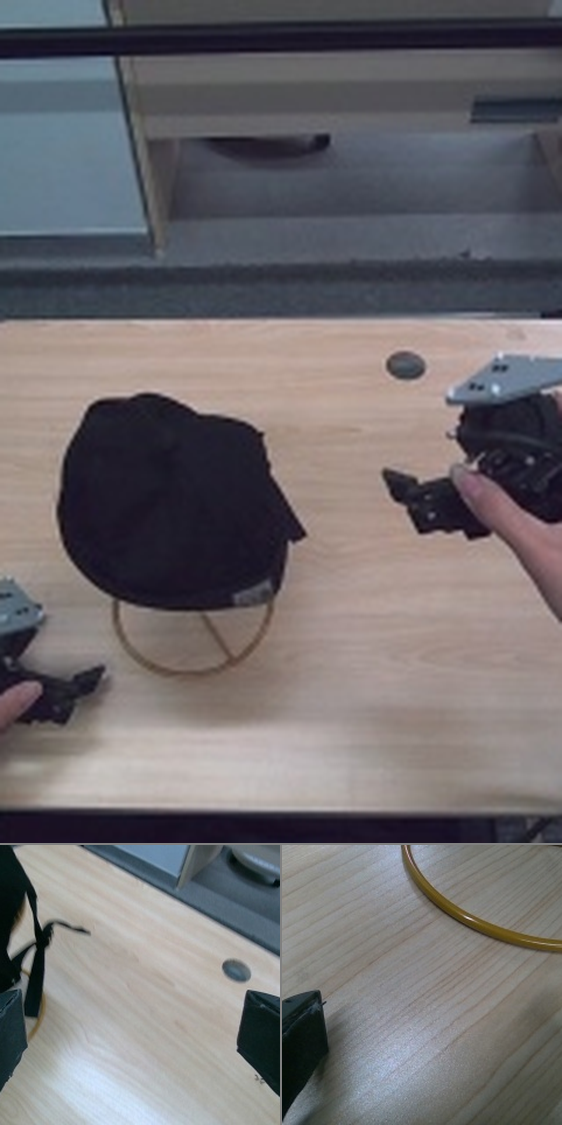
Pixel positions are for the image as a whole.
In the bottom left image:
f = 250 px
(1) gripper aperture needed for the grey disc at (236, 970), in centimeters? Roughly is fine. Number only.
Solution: 5
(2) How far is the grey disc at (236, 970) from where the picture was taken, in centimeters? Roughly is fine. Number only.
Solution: 43
